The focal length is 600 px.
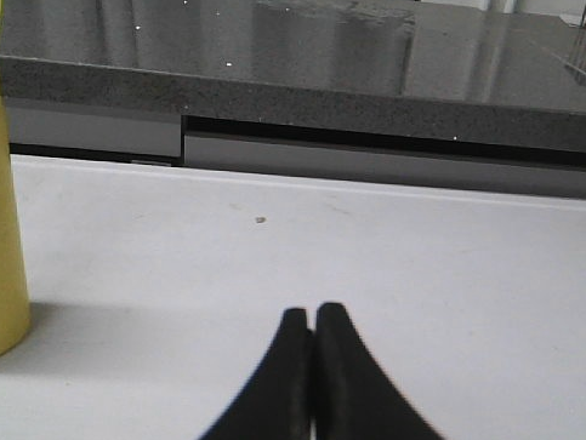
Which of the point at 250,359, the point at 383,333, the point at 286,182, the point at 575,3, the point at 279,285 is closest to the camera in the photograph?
the point at 250,359

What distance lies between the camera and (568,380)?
1.238 ft

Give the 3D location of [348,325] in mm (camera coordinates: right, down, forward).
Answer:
(10, 18, 103)

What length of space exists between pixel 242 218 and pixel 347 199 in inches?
4.34

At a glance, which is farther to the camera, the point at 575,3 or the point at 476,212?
the point at 575,3

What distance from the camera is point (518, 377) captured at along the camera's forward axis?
376 mm

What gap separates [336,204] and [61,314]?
260 millimetres

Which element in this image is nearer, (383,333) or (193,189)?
(383,333)

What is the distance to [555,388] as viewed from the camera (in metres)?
0.370

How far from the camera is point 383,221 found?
53.5 cm

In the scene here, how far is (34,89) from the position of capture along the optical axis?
545mm

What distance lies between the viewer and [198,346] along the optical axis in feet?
1.237

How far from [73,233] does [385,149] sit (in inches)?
12.02

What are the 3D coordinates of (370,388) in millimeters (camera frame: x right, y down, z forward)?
(11, 23, 84)

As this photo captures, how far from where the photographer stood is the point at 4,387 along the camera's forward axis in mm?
335

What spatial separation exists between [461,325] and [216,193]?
25.1 cm

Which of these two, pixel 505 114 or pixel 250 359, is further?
pixel 505 114

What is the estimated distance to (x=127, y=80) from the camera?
1.770 ft

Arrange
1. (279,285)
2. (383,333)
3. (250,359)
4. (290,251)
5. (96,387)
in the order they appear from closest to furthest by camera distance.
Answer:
(96,387) → (250,359) → (383,333) → (279,285) → (290,251)

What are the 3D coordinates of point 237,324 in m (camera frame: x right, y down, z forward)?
(-0.036, 0.068, 0.397)

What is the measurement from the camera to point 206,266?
0.451m

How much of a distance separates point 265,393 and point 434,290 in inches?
15.09
